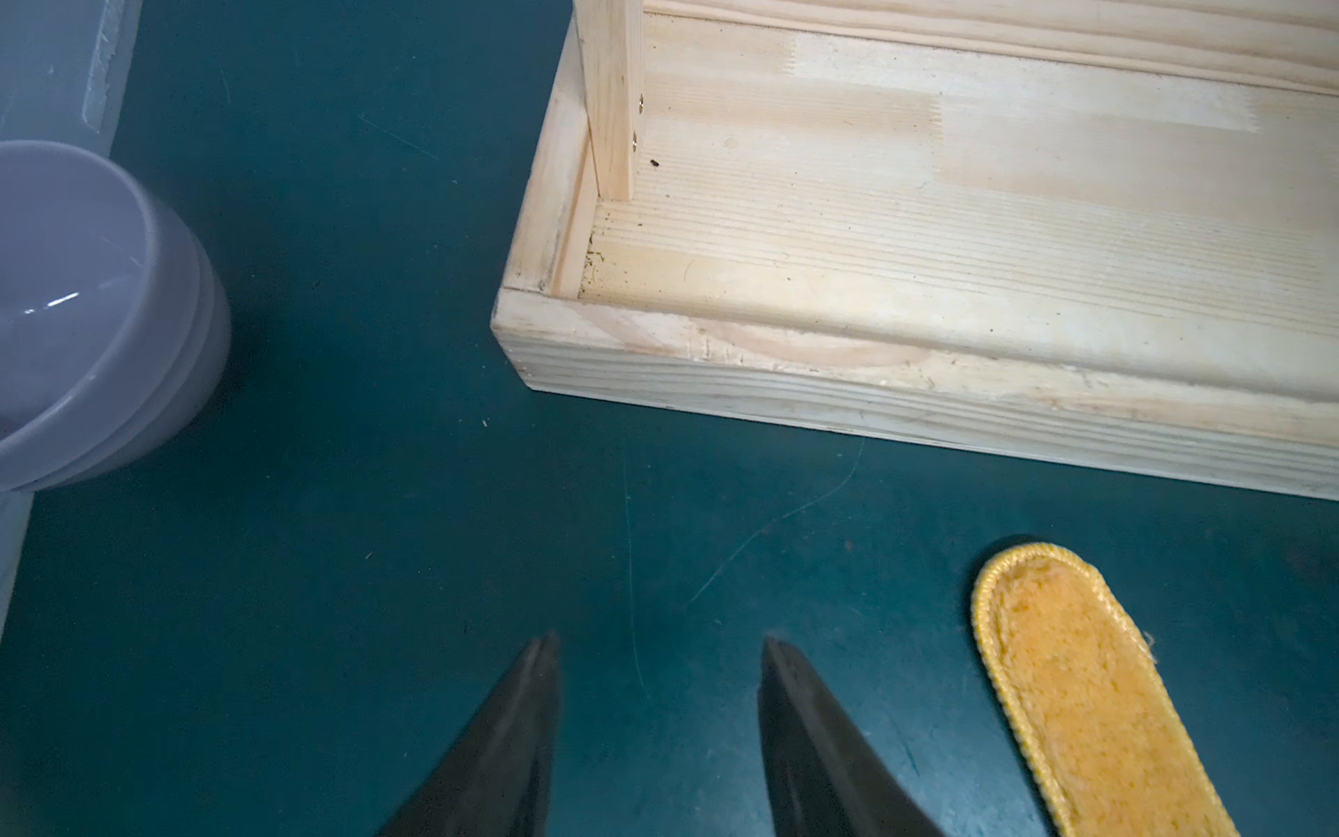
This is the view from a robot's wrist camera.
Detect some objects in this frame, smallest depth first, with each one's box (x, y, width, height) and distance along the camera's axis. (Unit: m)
1. yellow fabric insole: [971, 543, 266, 294]; 0.169 m
2. wooden tray: [492, 0, 847, 499]; 0.229 m

